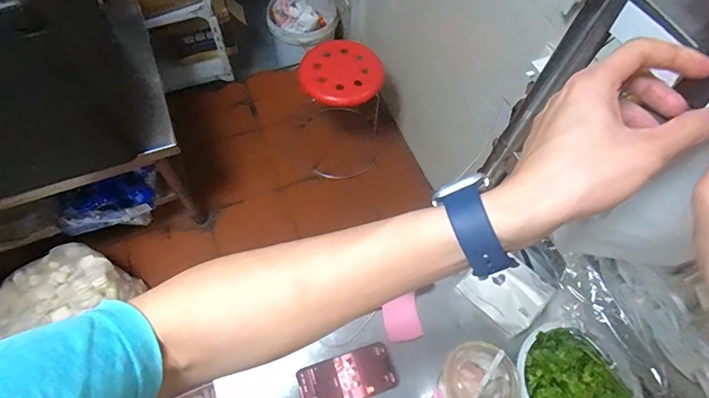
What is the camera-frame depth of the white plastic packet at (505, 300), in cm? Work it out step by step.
Opposite edges: (469, 272), (529, 326)
Physical size across the line of sight ≈ 13.1 cm
Size in the image = √((529 − 469)² + (326 − 272)²) = 81 px
Focal length ≈ 440 px
Depth = focal length × physical size / size in the image = 440 × 13.1 / 81 = 71.2 cm
